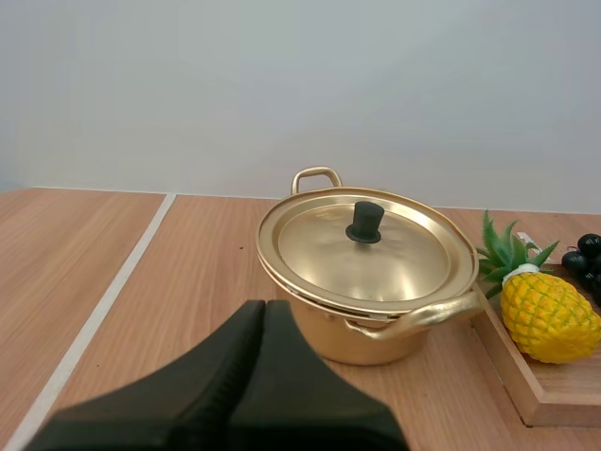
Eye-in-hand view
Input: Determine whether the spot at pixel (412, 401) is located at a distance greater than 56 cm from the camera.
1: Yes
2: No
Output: 2
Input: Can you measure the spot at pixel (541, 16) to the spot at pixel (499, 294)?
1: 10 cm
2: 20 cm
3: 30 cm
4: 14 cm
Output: 3
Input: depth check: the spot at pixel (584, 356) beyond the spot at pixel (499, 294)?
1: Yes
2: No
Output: 2
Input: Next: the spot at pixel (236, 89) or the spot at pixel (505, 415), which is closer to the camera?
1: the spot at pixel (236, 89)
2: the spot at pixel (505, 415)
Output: 2
